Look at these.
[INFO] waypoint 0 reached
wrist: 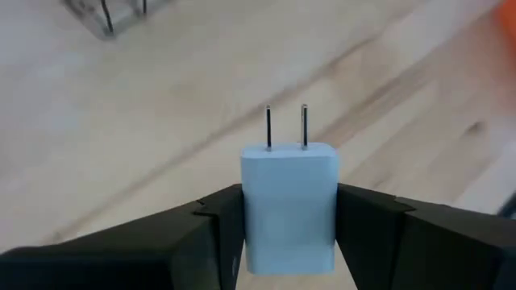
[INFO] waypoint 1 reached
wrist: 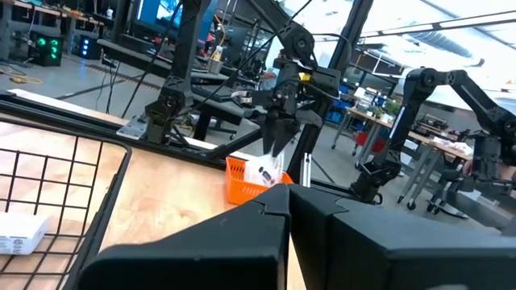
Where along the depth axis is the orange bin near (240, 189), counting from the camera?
20 inches
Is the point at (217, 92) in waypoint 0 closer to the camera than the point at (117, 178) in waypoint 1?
yes
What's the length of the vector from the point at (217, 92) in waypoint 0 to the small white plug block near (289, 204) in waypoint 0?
5 inches
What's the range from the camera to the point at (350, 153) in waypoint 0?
9 inches
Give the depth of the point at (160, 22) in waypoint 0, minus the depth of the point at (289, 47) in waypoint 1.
-13 inches
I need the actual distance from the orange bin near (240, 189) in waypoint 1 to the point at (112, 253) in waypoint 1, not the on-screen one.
19 inches
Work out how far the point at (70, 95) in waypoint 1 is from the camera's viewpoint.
126 inches
